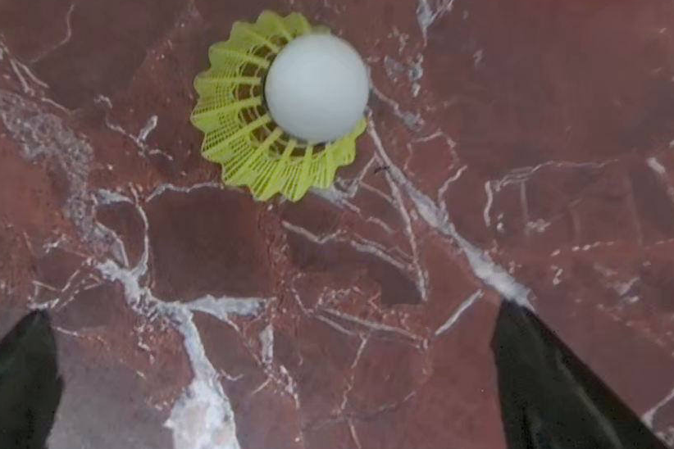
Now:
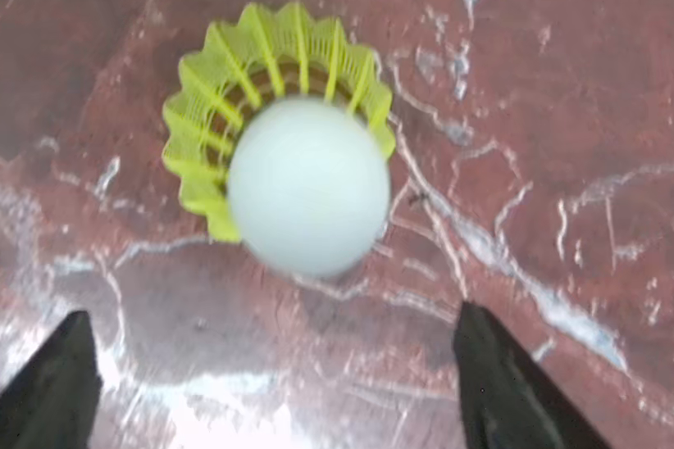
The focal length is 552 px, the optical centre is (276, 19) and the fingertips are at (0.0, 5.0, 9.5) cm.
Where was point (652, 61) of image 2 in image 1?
[554, 83]
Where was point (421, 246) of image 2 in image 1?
[382, 206]
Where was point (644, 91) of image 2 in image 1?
[549, 105]
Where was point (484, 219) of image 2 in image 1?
[430, 190]
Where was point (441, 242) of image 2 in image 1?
[397, 205]
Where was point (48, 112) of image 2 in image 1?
[106, 77]
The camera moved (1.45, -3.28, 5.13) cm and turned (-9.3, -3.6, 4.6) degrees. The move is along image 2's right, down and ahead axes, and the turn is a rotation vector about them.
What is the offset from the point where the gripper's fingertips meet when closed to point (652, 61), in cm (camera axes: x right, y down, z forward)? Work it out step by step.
In image 1: (554, 83)
Lens distortion: small
Corrected for the turn = (554, 83) rotated by (9.3, 3.6, -4.6) degrees = (599, -31)
Shift in y = -31 − 61 = -92 px
Pixels from centre = -31 − 19 = -50 px
Depth = (focal length × move down − pixels from centre × move ahead) ÷ shift = (552 × (-3.28) − (-50) × 5.13) ÷ (-92) = (-1810.56 − (-256.5)) ÷ (-92) = -1554.06 ÷ (-92) = 16.9 cm
Right of the camera = (x − centre x) × depth ÷ focal length = (652 − 276) × 16.9 ÷ 552 = 11.5 cm
Down from the camera = (y − centre y) × depth ÷ focal length = (61 − 19) × 16.9 ÷ 552 = 1.3 cm
Offset = (right, down, depth) − fingertips = (11.5, 1.3, 16.9) − (0.0, 5.0, 9.5) = (11.5, -3.7, 7.4) cm
Between the fingers? no
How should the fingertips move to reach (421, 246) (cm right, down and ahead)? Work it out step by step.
In image 1: (382, 206)
Lens distortion: small
Corrected for the turn = (382, 206) rotated by (9.3, 3.6, -4.6) degrees = (424, 102)
Shift in y = 102 − 246 = -144 px
Pixels from centre = 102 − 19 = 83 px
Depth = (focal length × move down − pixels from centre × move ahead) ÷ shift = (552 × (-3.28) − 83 × 5.13) ÷ (-144) = (-1810.56 − 425.79) ÷ (-144) = -2236.35 ÷ (-144) = 15.5 cm
Right of the camera ≈ 4.1 cm
Down from the camera ≈ 6.0 cm
Offset = (right, down, depth) − fingertips = (4.1, 6.0, 15.5) − (0.0, 5.0, 9.5) = (4.1, 1.0, 6.0) cm
Between the fingers? no
